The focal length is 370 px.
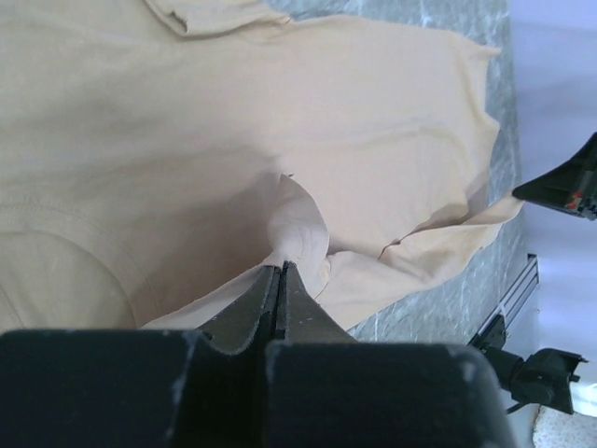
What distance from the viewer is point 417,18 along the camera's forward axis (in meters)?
0.43

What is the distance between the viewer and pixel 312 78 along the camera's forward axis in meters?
0.34

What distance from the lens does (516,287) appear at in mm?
732

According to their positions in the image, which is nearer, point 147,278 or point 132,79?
point 132,79

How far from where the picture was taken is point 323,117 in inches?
14.05

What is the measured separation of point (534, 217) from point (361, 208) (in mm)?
536

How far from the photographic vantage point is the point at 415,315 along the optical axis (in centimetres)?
50.5

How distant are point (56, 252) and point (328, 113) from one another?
260mm

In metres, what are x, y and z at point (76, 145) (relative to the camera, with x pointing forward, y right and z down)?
(0.228, -0.140, -0.051)

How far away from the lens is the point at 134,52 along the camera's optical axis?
24.4cm

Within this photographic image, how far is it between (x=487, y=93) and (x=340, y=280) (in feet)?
1.37

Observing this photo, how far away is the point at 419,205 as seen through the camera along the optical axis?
0.48 m

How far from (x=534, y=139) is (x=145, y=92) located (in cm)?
68.7

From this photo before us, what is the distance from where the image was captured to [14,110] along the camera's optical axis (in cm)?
20.7

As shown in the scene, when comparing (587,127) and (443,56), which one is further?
(587,127)

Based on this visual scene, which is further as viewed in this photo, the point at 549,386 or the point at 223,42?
the point at 549,386

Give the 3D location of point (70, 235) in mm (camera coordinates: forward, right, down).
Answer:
(232, -146, 6)
